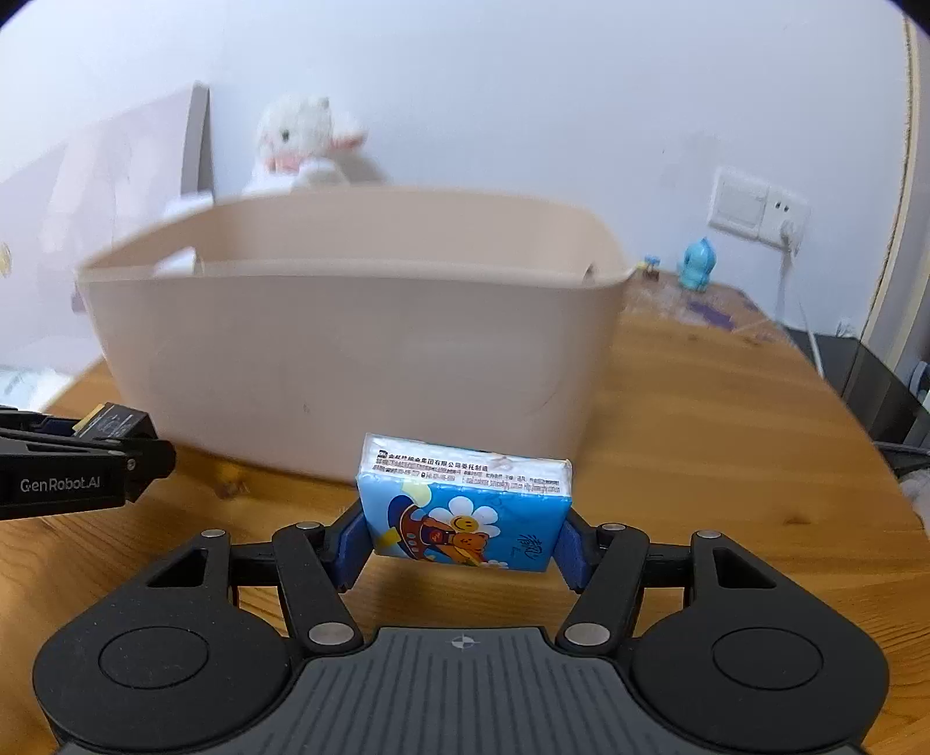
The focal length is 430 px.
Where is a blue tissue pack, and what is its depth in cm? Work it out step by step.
Position in the image: (440, 504)
Edges: (359, 492), (564, 520)
Span in the image = √((564 − 359)² + (520 − 492)²) = 207 px
True span ≈ 5.4 cm
Depth = focal length × true span ÷ span in the image = 430 × 5.4 ÷ 207 = 11.2 cm
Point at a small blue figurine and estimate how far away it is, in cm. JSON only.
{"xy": [698, 263], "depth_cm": 49.3}
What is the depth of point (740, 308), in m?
0.483
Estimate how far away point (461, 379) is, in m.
0.148
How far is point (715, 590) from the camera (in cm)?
6.3
